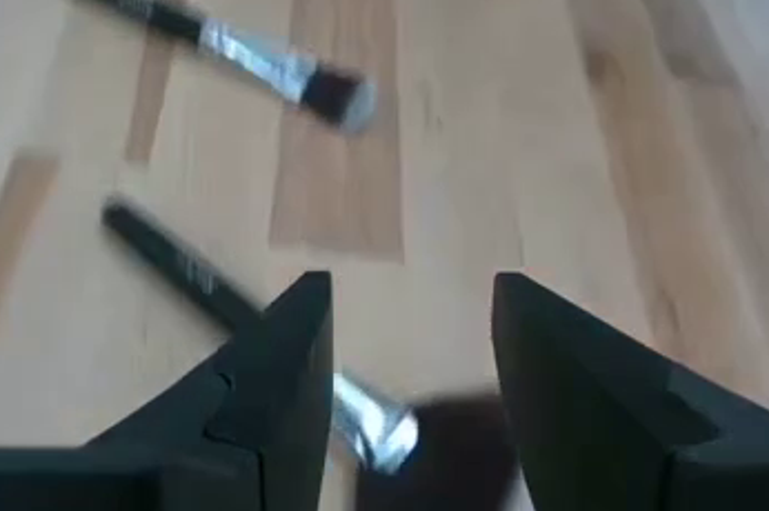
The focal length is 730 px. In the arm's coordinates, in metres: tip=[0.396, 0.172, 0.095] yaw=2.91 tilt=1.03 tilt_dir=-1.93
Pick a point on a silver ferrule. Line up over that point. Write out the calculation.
Silver ferrule: pixel (374, 423)
Where the gripper would land: (304, 485)
Error right in the image: about 0.017 m
Error up in the image: about 0.015 m
Image right, in the arm's axes = (cos(yaw), sin(yaw)) = (cos(2.91), sin(2.91)) = (-0.973, 0.230)
Image up, in the arm's axes = (-sin(yaw), cos(yaw)) = (-0.230, -0.973)
Move = error right * image right + error up * image up = 0.017 * (-0.973, 0.230) + 0.015 * (-0.230, -0.973) = (-0.020, -0.011) m
New position = tip + move = (0.396, 0.172) + (-0.020, -0.011) = (0.376, 0.161) m
Length of the move = sqrt((-0.020)^2 + (-0.011)^2) = 0.023 m
Lined up already (within 0.02 m)? 0.023 >= 0.02, so no
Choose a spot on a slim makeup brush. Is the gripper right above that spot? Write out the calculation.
Slim makeup brush: pixel (325, 89)
Where the gripper would land: (304, 485)
Error right in the image: about 0.002 m
Error up in the image: about 0.137 m
Image right, in the arm's axes = (cos(yaw), sin(yaw)) = (cos(2.91), sin(2.91)) = (-0.973, 0.230)
Image up, in the arm's axes = (-sin(yaw), cos(yaw)) = (-0.230, -0.973)
Move = error right * image right + error up * image up = 0.002 * (-0.973, 0.230) + 0.137 * (-0.230, -0.973) = (-0.033, -0.133) m
New position = tip + move = (0.396, 0.172) + (-0.033, -0.133) = (0.363, 0.039) m
Length of the move = sqrt((-0.033)^2 + (-0.133)^2) = 0.137 m
Lined up (within 0.02 m)? 0.137 >= 0.02, so no
